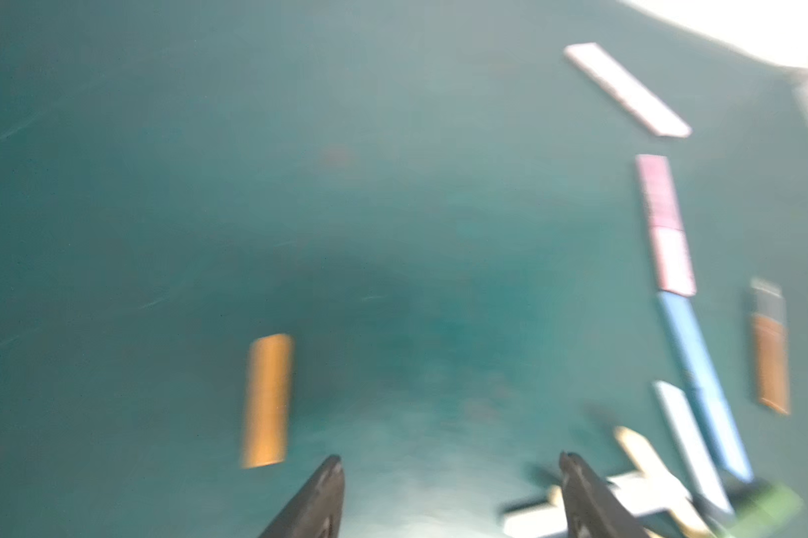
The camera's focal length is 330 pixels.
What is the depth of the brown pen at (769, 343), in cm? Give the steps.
Physical span ≈ 13.2 cm
Edges: (767, 282), (773, 409)
Apparent span = √((773 − 767)² + (409 − 282)²) = 127 px
Distance from the camera = focal length × physical span / apparent span = 330 × 13.2 / 127 = 34.3 cm
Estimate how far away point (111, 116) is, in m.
0.20
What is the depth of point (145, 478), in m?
0.16
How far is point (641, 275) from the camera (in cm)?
30.7
